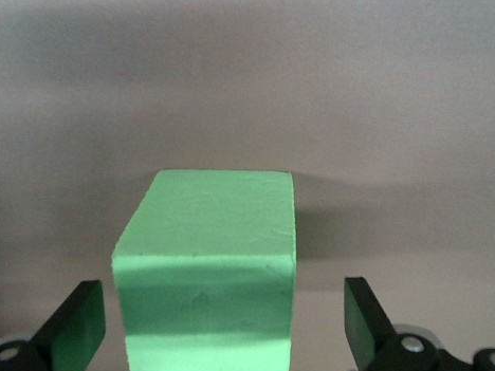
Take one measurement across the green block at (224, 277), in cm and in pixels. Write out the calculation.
True size ~ 5.5 cm
Edge pixels: (114, 277), (294, 277)
Size in the image = 294 - 114 = 180 px
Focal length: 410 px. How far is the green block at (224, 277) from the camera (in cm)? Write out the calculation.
Depth = focal length * true size / size in the image = 410 * 5.5 / 180 = 12.5 cm
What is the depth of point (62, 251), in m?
0.201
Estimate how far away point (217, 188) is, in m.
0.164
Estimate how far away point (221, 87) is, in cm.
16.7
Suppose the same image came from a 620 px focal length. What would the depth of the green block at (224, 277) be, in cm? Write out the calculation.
Depth = focal length * true size / size in the image = 620 * 5.5 / 180 = 18.9 cm
